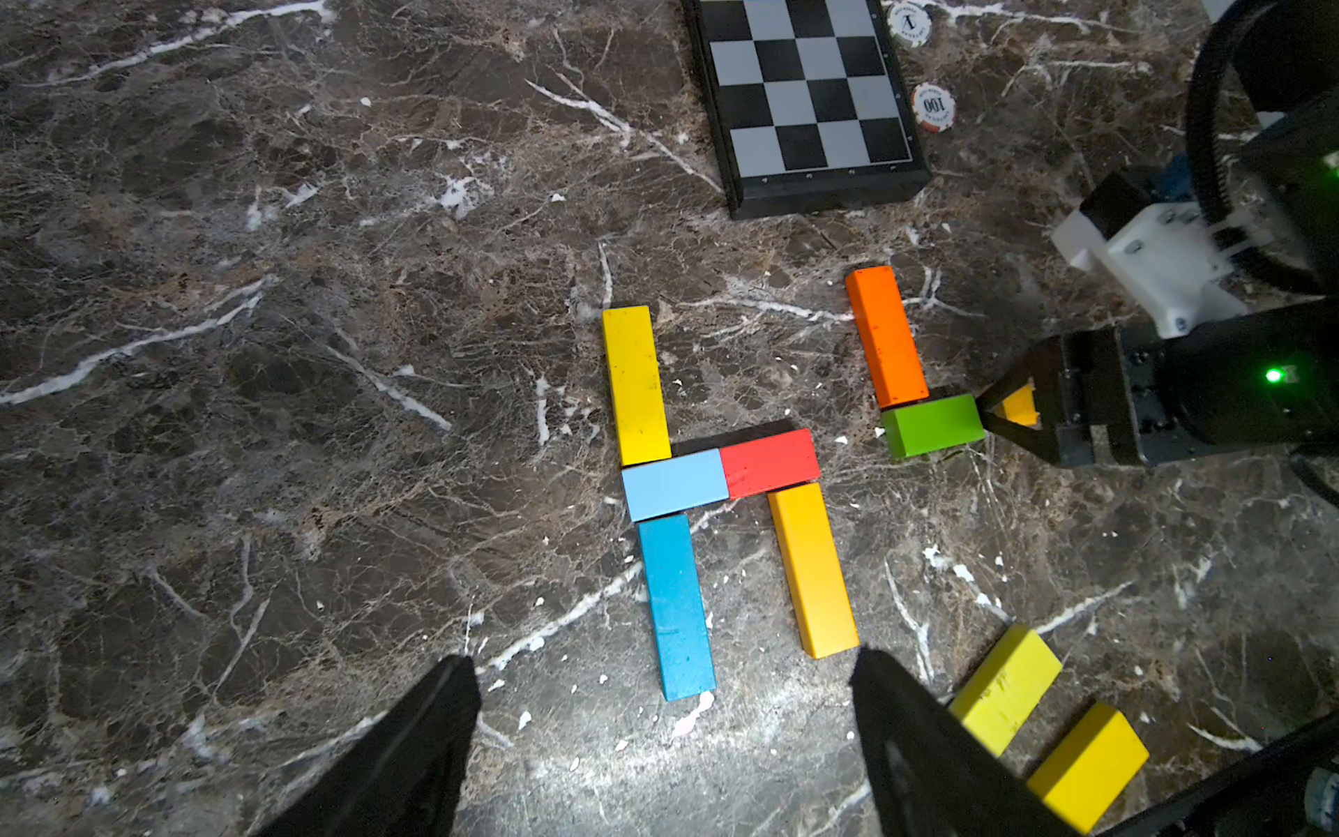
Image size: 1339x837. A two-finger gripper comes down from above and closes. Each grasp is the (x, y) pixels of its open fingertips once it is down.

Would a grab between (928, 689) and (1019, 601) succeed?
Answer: No

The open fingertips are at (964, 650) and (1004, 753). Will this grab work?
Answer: Yes

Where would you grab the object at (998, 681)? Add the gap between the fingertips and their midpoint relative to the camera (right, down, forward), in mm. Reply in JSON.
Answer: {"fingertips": [[946, 720], [1047, 635]], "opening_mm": 89, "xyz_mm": [213, 158, 293]}

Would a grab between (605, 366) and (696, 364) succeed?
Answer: No

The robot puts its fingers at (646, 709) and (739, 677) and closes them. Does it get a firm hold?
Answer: No

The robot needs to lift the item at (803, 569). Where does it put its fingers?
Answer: [[696, 443], [717, 512]]

